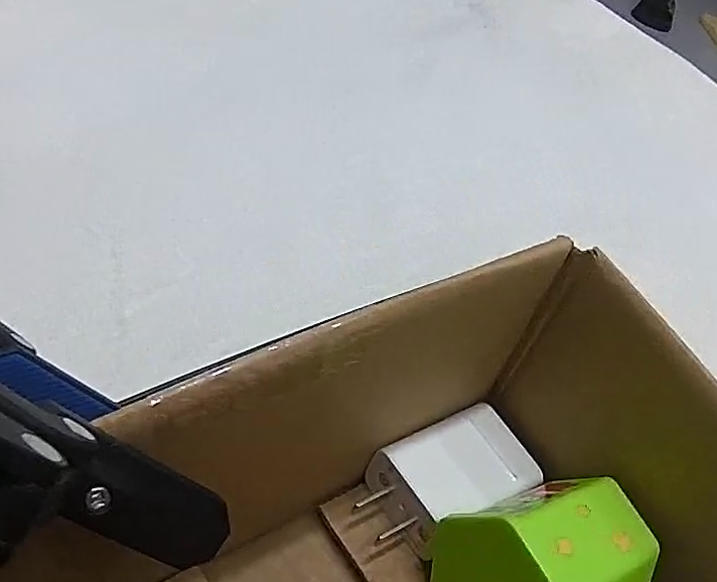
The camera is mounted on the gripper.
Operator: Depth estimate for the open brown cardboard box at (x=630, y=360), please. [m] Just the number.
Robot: 0.210
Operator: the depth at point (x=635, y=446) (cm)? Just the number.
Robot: 21.3
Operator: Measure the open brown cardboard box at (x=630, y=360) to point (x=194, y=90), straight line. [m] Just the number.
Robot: 0.302
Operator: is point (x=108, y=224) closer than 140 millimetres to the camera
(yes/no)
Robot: No.
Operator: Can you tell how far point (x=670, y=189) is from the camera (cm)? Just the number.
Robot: 46.1
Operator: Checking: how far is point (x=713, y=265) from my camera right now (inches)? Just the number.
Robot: 16.4
